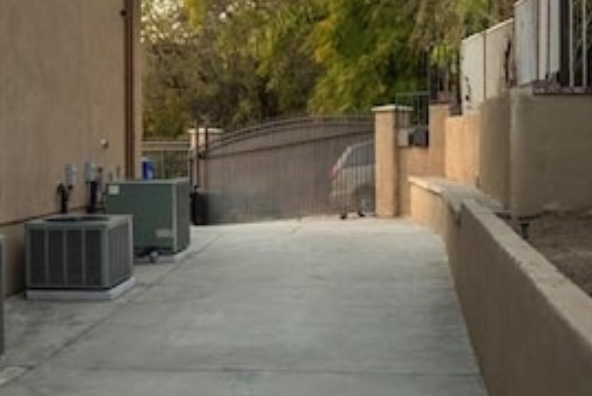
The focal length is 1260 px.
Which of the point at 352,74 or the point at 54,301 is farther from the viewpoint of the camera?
the point at 352,74

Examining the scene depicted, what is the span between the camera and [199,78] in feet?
135

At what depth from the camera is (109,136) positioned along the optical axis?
15.4m

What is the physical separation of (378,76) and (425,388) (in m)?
22.4

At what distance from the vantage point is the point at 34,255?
11363 millimetres

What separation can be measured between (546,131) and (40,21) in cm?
542

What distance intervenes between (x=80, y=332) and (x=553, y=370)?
20.1 feet

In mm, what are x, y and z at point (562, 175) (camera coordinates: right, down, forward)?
(2005, -170, 9798)

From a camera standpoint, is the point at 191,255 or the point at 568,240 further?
the point at 191,255

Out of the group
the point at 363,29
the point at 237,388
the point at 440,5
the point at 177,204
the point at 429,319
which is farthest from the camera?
the point at 363,29

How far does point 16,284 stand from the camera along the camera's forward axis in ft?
38.2

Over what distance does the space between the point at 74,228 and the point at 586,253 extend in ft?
17.1

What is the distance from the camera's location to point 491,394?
7170 mm

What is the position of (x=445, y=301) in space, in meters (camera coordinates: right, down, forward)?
(1.32, 0.93, 11.46)

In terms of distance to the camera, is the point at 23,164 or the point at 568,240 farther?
the point at 23,164

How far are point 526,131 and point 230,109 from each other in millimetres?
32231

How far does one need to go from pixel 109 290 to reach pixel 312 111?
2318 centimetres

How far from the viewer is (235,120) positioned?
4132 cm

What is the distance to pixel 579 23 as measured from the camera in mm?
10441

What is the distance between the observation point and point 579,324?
3.81 metres

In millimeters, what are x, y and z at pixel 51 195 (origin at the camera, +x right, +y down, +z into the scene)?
(-2537, -22, 12918)

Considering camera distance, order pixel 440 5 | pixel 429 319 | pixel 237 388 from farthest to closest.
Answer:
pixel 440 5 → pixel 429 319 → pixel 237 388

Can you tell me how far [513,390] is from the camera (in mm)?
5620
